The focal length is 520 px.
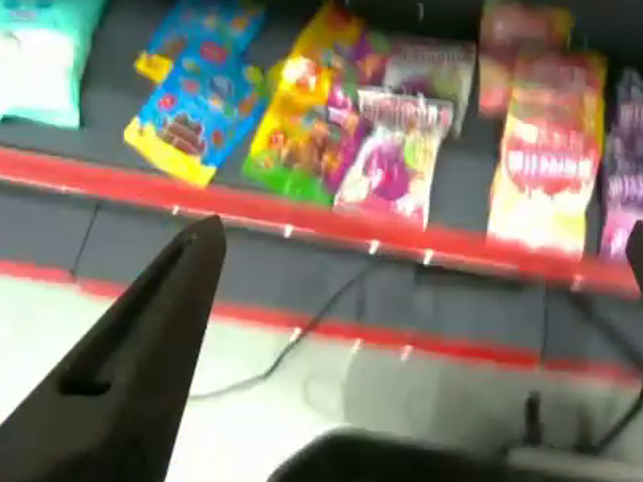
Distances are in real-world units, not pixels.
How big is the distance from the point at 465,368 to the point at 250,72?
2.216 feet

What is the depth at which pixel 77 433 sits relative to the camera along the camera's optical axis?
0.246 ft

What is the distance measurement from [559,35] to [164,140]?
1.625ft

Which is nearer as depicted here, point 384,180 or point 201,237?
point 201,237

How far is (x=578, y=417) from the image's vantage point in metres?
0.968

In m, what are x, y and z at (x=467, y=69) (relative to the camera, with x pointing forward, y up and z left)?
(0.646, 0.213, -0.182)

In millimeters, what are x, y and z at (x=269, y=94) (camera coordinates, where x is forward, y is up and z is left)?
(651, 173, 59)

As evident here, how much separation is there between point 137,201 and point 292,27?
0.288 metres

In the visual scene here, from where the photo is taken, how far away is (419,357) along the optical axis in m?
1.005

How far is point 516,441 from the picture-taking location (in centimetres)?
96.6

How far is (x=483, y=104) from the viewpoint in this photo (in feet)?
2.075

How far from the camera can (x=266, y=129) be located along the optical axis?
613mm

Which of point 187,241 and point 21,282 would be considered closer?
point 187,241

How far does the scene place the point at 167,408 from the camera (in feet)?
0.316

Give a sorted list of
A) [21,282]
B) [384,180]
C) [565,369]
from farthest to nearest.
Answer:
[21,282] → [565,369] → [384,180]

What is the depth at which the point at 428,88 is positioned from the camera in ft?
2.087

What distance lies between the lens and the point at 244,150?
2.041ft

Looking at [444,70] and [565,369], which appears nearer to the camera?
[444,70]

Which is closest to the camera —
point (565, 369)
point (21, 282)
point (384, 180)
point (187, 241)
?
point (187, 241)

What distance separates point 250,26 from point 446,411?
746 millimetres

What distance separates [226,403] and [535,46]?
80.4 cm

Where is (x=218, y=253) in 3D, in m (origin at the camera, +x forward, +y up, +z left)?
(0.125, -0.003, 0.023)

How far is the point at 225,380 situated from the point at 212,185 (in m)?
0.534
